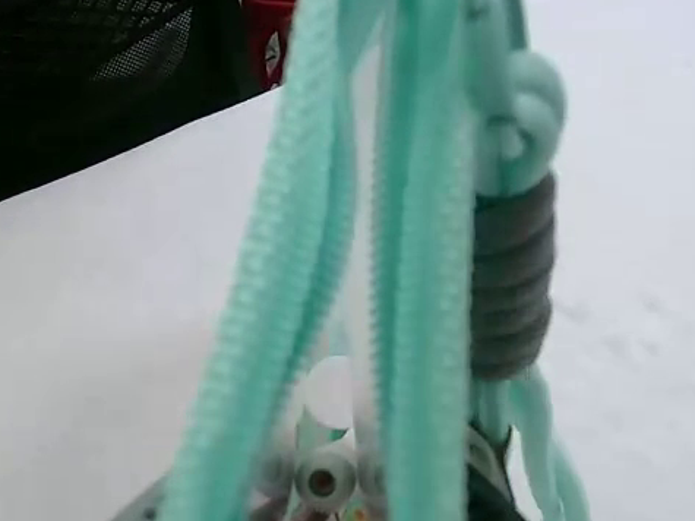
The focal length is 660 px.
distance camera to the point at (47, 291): 336 millimeters
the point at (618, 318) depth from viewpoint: 273 millimeters
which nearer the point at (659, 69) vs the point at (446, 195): the point at (446, 195)
